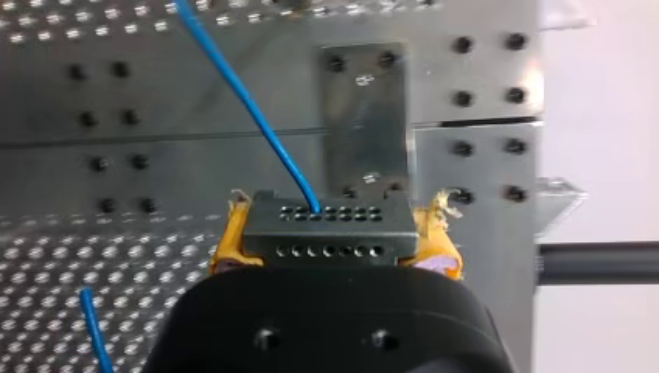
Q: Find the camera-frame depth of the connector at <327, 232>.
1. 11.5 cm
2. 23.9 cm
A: 1
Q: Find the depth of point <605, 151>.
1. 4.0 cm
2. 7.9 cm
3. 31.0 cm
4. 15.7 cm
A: 3
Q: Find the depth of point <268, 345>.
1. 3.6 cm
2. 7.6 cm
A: 2
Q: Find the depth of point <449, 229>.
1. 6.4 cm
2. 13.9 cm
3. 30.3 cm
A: 3
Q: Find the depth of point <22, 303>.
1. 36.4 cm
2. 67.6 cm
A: 1
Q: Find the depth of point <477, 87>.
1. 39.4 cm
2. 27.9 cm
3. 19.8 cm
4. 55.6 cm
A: 2
